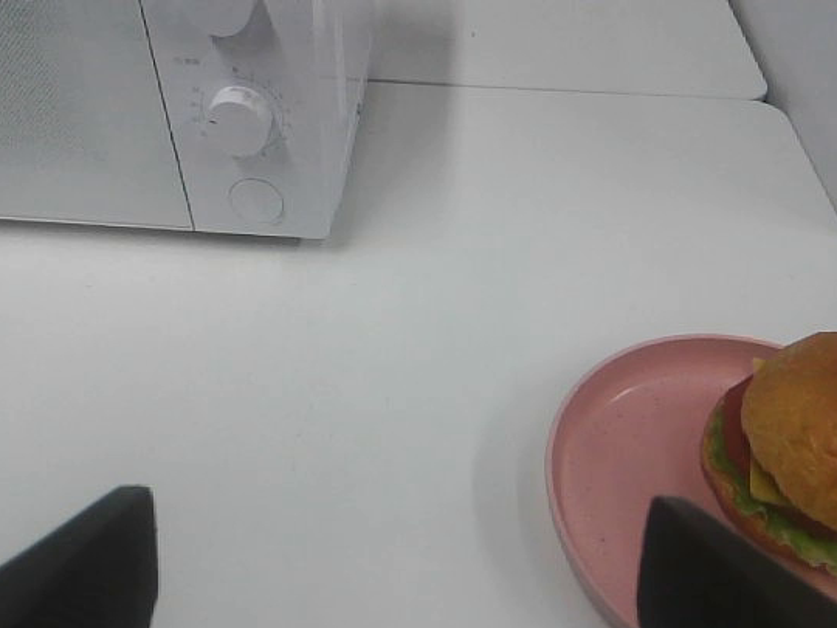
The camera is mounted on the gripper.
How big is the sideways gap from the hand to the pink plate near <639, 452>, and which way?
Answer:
13.0 cm to the right
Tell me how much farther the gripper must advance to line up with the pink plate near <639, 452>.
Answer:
26.7 cm
